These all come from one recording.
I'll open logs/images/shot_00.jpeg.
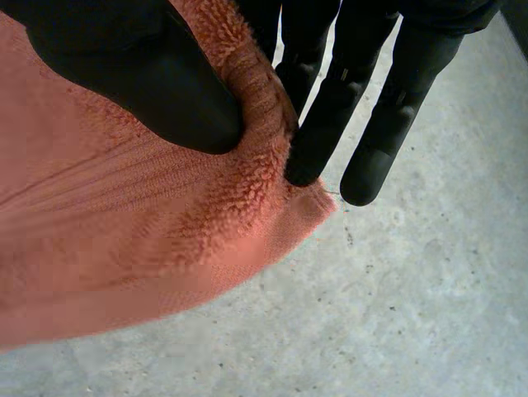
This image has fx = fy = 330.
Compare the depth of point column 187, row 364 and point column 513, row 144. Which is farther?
Point column 513, row 144.
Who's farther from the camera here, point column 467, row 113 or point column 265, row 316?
Point column 467, row 113.
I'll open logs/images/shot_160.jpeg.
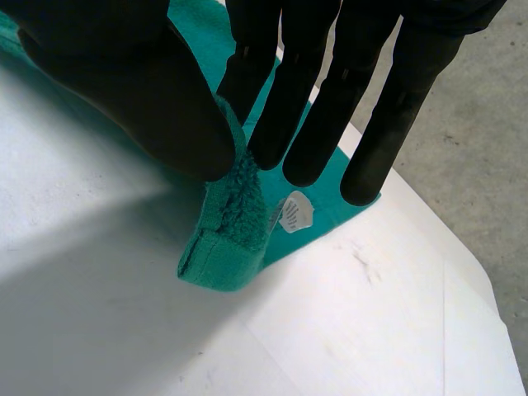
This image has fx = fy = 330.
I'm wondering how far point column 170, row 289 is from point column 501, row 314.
27.8 inches.
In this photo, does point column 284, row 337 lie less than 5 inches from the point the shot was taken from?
No.
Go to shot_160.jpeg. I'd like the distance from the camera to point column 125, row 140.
8.3 inches.
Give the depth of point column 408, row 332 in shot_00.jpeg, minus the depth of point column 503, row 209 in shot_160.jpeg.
3.9 inches.
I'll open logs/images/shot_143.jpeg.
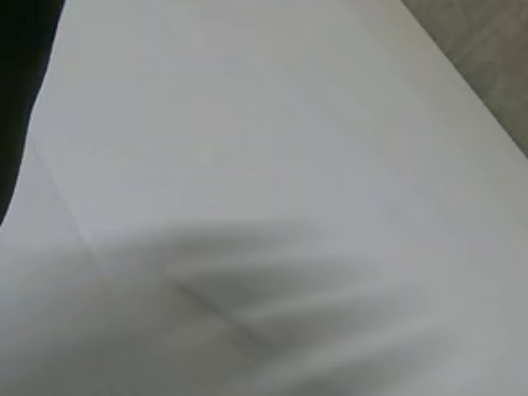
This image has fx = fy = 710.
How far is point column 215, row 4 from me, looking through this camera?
16.1 inches.
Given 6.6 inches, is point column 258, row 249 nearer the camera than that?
No.
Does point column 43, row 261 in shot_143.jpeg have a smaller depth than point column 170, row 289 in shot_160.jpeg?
No.
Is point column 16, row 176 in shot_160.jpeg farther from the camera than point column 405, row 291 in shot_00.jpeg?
No.
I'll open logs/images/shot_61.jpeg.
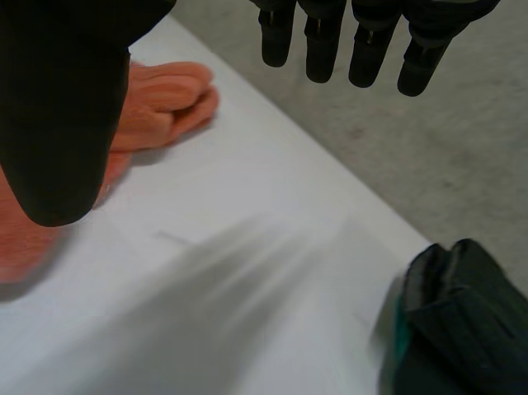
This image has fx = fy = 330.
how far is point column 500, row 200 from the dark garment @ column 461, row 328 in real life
18.4 inches.
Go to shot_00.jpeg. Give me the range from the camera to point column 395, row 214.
27.5 inches.
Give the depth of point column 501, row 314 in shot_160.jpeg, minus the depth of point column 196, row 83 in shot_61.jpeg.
8.0 inches.
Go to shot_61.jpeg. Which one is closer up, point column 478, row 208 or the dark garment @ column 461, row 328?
The dark garment @ column 461, row 328.
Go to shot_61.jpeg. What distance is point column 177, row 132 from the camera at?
15.7 inches.
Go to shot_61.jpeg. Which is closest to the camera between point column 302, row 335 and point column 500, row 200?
Point column 302, row 335.
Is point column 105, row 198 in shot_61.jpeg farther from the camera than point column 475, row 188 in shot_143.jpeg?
No.
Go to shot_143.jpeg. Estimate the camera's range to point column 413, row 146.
18.4 inches.
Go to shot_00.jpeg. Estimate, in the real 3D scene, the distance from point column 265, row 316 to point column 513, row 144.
33.0 inches.
